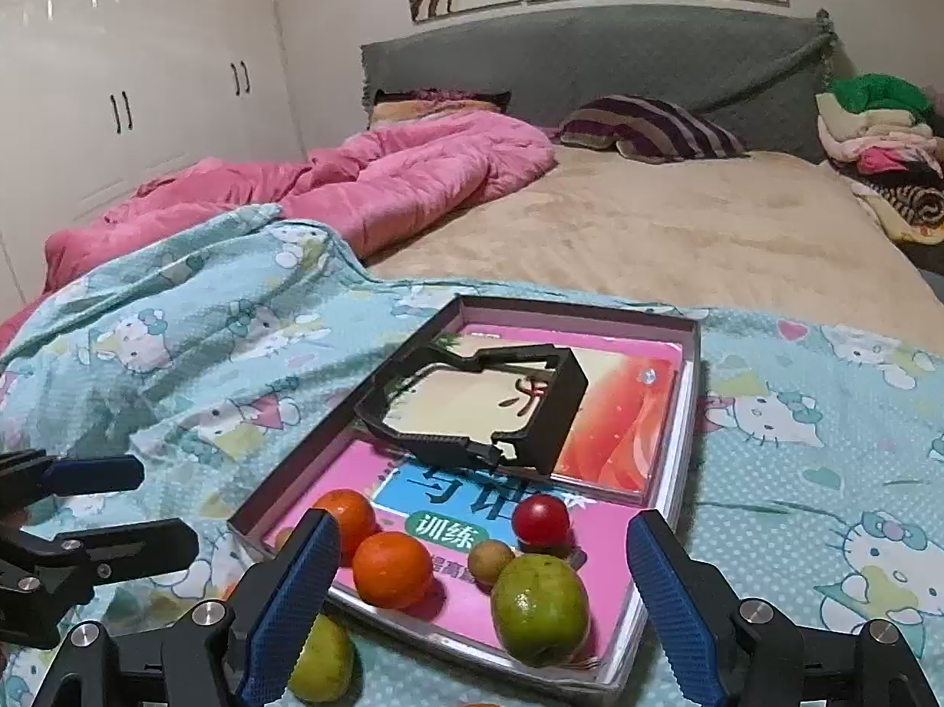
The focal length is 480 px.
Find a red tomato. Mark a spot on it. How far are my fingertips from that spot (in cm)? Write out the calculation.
Where the fingertips would meet: pixel (492, 522), depth ≈ 12.9 cm
Red tomato: pixel (541, 518), depth ≈ 23.3 cm
Ahead = object depth - fingertip depth = 23.3 - 12.9 = 10.4 cm
Right of the fingertips ≈ 2.6 cm
Down from the fingertips ≈ 2.8 cm
Straight-line distance = sqrt(ahead^2 + right^2 + down^2) = sqrt(10.4^2 + 2.6^2 + 2.8^2) = 11.1 cm
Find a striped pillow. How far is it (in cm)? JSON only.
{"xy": [651, 131], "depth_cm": 119.3}
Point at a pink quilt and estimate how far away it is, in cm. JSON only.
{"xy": [387, 183], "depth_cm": 76.0}
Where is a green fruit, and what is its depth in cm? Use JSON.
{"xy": [541, 609], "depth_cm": 17.6}
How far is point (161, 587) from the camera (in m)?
0.221
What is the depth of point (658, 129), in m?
1.187
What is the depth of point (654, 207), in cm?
77.1
